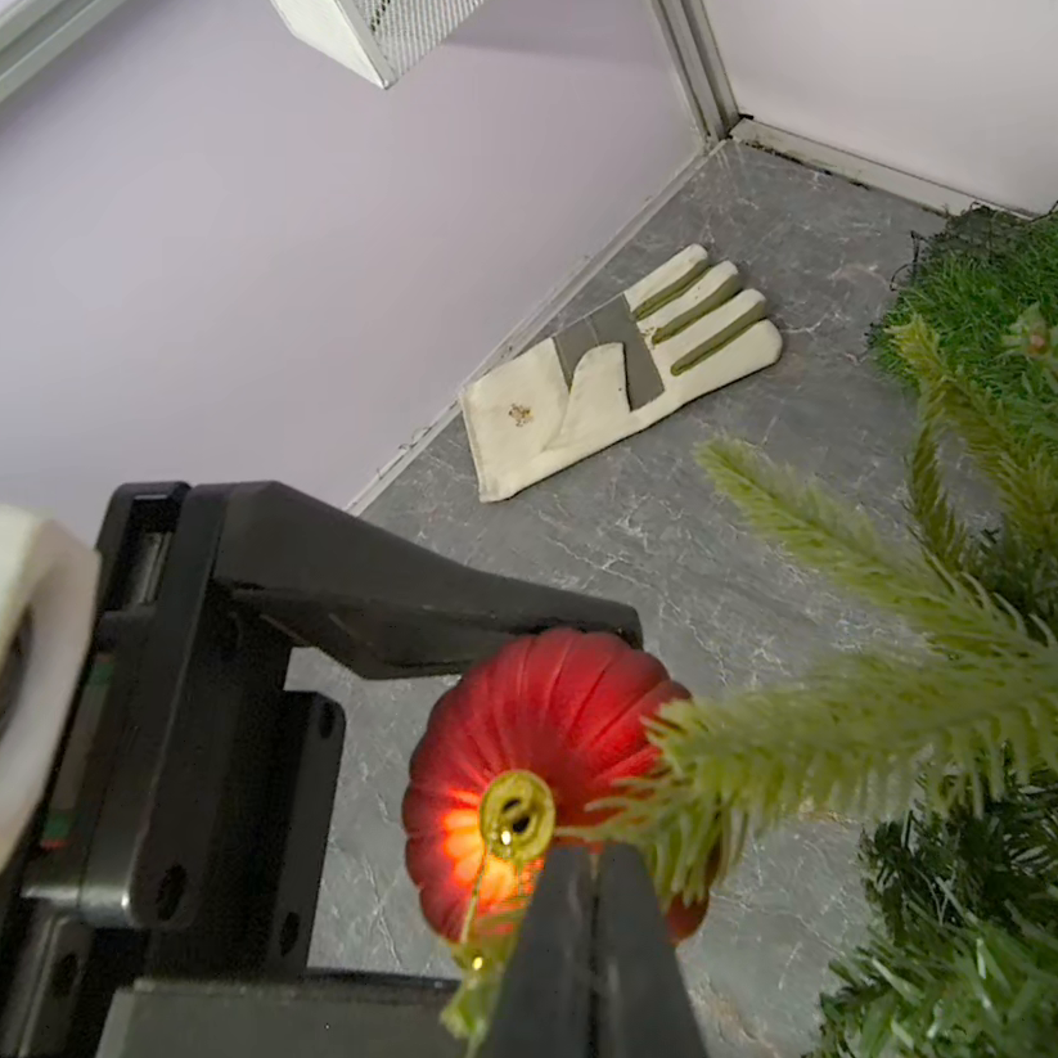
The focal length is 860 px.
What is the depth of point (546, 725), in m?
0.13
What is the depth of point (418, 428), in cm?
76.1
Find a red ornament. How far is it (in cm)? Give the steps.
Location: (536, 741)
Edges: (408, 870), (633, 648)
Size in pixels = √((633 - 408)² + (870 - 648)²) = 316 px
Real size ≈ 4.7 cm
Depth = focal length × real size / size in pixels = 860 × 4.7 / 316 = 12.8 cm
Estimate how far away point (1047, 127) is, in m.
0.54
